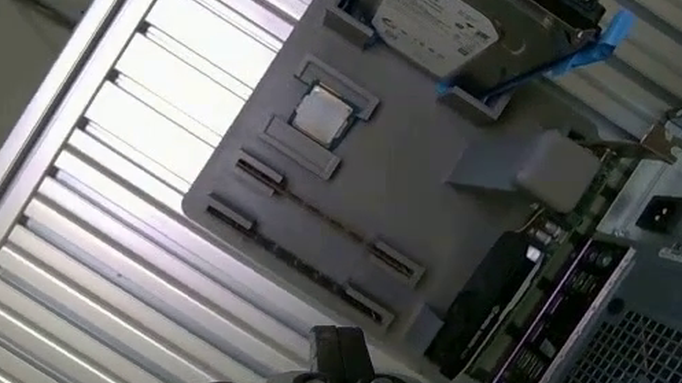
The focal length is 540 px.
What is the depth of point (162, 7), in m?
0.372
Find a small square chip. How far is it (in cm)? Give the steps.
Pixel: (323, 114)
Edges: (302, 100), (342, 132)
Apparent size = √((342 − 302)² + (132 − 100)²) = 51 px
Real size ≈ 3.4 cm
Depth = focal length × real size / apparent size = 540 × 3.4 / 51 = 36.0 cm
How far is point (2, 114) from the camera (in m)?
1.128
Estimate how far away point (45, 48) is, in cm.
112.6
